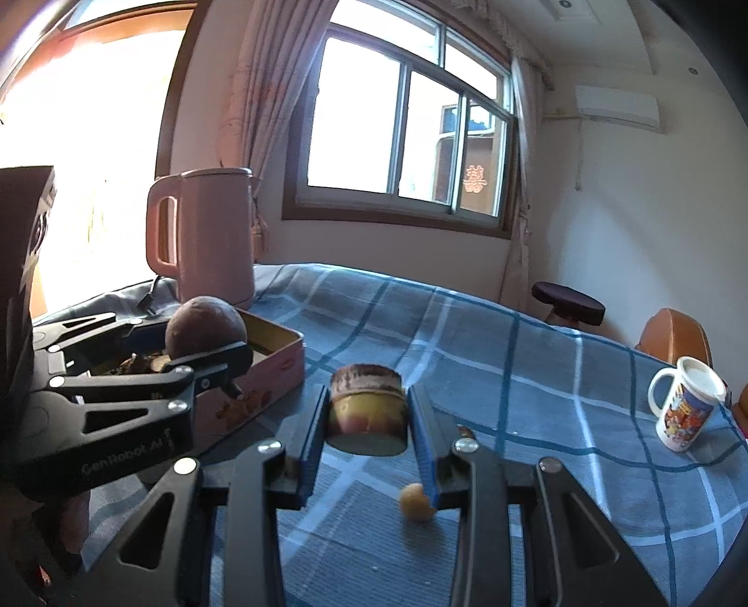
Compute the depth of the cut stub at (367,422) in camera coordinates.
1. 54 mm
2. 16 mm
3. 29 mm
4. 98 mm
4
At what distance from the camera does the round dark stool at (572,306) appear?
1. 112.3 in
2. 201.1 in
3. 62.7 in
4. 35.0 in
3
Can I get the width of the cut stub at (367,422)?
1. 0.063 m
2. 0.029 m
2
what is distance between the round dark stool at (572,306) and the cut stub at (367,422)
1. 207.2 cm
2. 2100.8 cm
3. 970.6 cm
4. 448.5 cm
1
